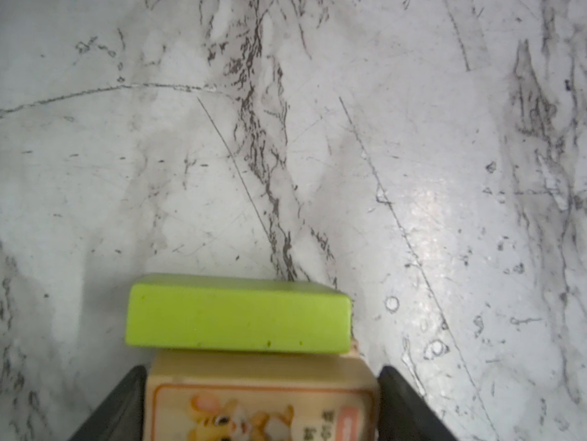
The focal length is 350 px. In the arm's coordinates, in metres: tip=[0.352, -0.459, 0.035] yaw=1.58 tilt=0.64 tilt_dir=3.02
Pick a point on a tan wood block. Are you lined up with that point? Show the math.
Tan wood block: at (261, 418)
Going straight down, the gripper lands at: (258, 388)
Gap right in the picture: about -0.001 m
Gap up in the picture: about -0.002 m
Picture right, in the arm's axes = (cos(yaw), sin(yaw)) = (cos(1.58), sin(1.58)) = (-0.009, 1.000)
Picture up, in the arm's axes = (-sin(yaw), cos(yaw)) = (-1.000, -0.009)
Move = gap right * picture right + gap up * picture up = -0.001 * (-0.009, 1.000) + (-0.002) * (-1.000, -0.009) = (0.002, -0.001) m
Target = tip + move = (0.352, -0.459) + (0.002, -0.001) = (0.354, -0.460) m
Distance to move = sqrt(0.002^2 + (-0.001)^2) = 0.002 m
Lined up (within 0.02 m)? 0.002 < 0.02, so yes
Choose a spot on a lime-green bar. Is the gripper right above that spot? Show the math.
Lime-green bar: at (237, 316)
Going straight down, the gripper lands at: (258, 388)
Gap right in the picture: about -0.006 m
Gap up in the picture: about 0.018 m
Picture right, in the arm's axes = (cos(yaw), sin(yaw)) = (cos(1.58), sin(1.58)) = (-0.009, 1.000)
Picture up, in the arm's axes = (-sin(yaw), cos(yaw)) = (-1.000, -0.009)
Move = gap right * picture right + gap up * picture up = -0.006 * (-0.009, 1.000) + 0.018 * (-1.000, -0.009) = (-0.018, -0.006) m
Target = tip + move = (0.352, -0.459) + (-0.018, -0.006) = (0.334, -0.465) m
Distance to move = sqrt((-0.018)^2 + (-0.006)^2) = 0.019 m
Lined up (within 0.02 m)? 0.019 < 0.02, so yes
